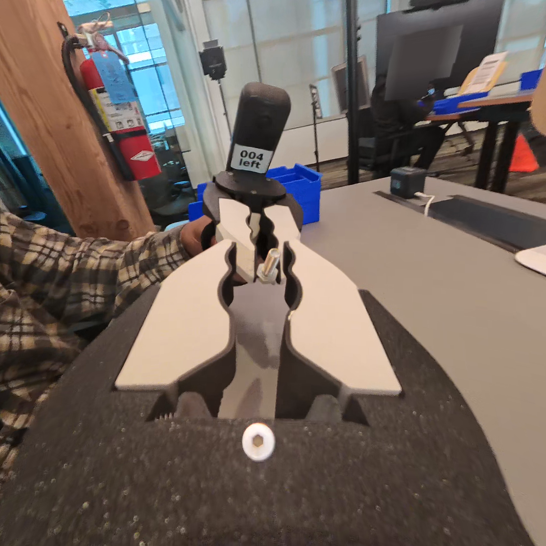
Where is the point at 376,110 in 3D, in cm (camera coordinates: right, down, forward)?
(87.7, -139.6, 220.7)

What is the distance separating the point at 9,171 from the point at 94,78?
12.610ft

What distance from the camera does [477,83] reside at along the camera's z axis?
7.596 feet

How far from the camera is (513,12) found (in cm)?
442.9

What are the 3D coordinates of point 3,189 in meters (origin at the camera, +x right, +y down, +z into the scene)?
(-3.288, -1.025, 2.940)

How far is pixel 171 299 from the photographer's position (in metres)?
0.087

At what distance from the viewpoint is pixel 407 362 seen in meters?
0.072

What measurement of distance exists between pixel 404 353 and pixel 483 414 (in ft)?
0.646

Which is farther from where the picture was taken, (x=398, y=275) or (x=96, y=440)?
(x=398, y=275)

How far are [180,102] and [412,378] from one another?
16.925 feet

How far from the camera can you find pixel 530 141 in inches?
82.44

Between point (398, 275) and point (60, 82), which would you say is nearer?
point (398, 275)

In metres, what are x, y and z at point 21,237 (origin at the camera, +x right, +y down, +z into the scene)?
(-0.362, -0.052, 0.351)

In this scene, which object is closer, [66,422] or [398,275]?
[66,422]

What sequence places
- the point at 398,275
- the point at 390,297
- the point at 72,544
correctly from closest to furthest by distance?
1. the point at 72,544
2. the point at 390,297
3. the point at 398,275

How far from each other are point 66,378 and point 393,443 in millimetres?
74

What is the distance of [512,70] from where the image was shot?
15.895ft

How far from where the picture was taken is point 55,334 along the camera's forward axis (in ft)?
1.157

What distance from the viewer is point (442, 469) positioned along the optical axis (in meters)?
0.053

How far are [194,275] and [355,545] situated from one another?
81 millimetres

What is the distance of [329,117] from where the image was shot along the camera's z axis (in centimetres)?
480.3

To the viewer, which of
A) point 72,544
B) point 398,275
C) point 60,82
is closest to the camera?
point 72,544

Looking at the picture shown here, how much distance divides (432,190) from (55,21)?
98.8 centimetres
